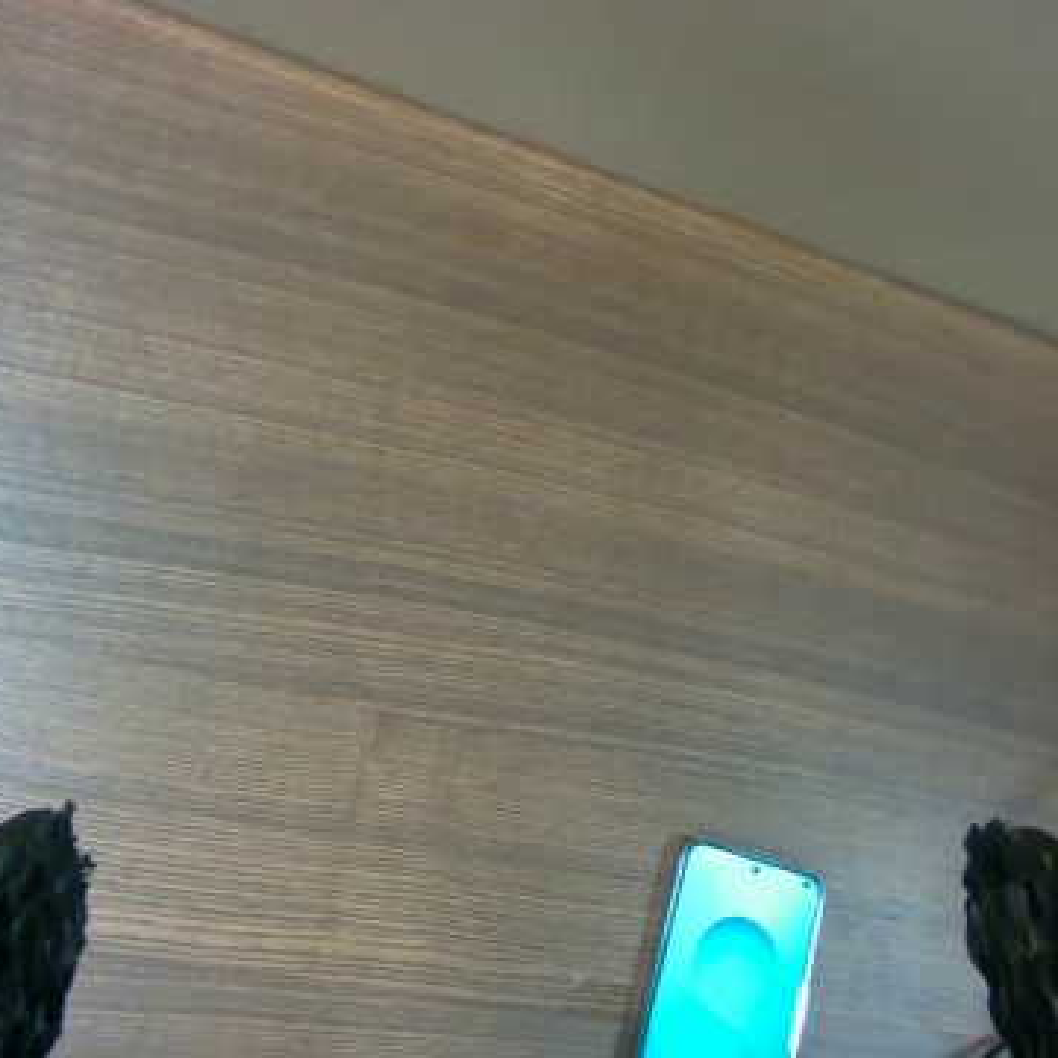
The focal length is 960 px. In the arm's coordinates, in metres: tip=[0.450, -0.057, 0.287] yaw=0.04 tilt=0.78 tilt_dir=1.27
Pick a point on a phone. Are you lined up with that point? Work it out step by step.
Phone: at (730, 988)
Going straight down, the gripper lands at: (303, 808)
Error right in the image ≈ 0.181 m
Error up in the image ≈ -0.074 m
Image right, in the arm's axes = (cos(yaw), sin(yaw)) = (cos(0.04), sin(0.04)) = (0.999, 0.040)
Image up, in the arm's axes = (-sin(yaw), cos(yaw)) = (-0.040, 0.999)
Move = error right × image right + error up × image up = 0.181 × (0.999, 0.040) + (-0.074) × (-0.040, 0.999) = (0.184, -0.067) m
New position = tip + move = (0.450, -0.057) + (0.184, -0.067) = (0.634, -0.124) m
Distance to move = √(0.184² + (-0.067)²) = 0.196 m
Lined up (within 0.02 m)? 0.196 ≥ 0.02, so no
